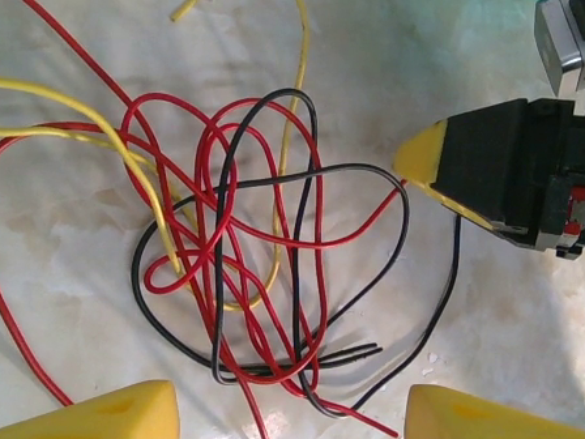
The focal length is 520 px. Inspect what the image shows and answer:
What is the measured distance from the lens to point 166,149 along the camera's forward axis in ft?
0.791

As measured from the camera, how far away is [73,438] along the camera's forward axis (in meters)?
0.071

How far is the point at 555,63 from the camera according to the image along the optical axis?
0.830 ft

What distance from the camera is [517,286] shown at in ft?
1.284

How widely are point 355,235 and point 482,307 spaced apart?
0.133 m

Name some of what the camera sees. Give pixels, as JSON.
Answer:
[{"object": "cables", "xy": [221, 212]}]

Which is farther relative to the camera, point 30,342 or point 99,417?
point 30,342

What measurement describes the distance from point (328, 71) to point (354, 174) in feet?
0.205

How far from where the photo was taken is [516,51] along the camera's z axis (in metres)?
0.419

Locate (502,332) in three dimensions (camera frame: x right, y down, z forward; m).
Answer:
(0.153, 0.082, 0.374)

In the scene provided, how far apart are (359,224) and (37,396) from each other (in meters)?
0.188

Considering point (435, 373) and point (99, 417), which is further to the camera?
point (435, 373)

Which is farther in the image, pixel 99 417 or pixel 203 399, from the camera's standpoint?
pixel 203 399

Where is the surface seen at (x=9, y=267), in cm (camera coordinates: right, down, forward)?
(-11.1, 1.9, 20.0)

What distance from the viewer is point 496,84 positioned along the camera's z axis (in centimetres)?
39.9

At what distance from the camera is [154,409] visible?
8.0 centimetres

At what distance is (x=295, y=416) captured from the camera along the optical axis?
269 millimetres

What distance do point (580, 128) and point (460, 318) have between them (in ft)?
0.585
